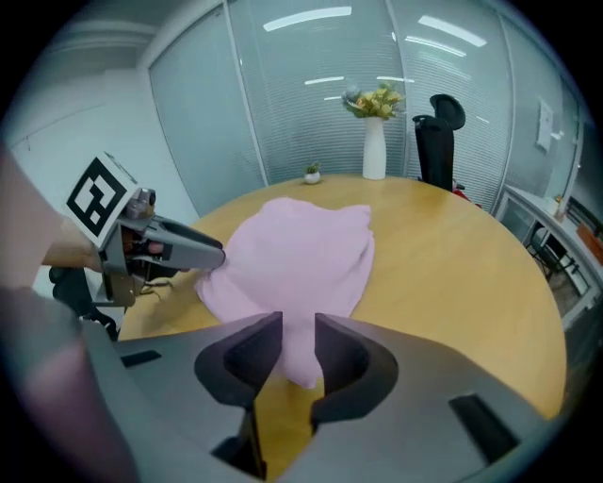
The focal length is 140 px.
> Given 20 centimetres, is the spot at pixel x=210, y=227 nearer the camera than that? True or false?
False.
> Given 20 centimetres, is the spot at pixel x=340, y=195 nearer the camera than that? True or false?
False.
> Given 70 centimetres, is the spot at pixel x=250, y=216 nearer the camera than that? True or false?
True.
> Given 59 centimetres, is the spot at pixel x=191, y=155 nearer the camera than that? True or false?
False.
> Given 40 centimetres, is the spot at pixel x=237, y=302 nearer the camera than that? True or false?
True.
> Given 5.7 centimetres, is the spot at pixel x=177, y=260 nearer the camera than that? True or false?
False.
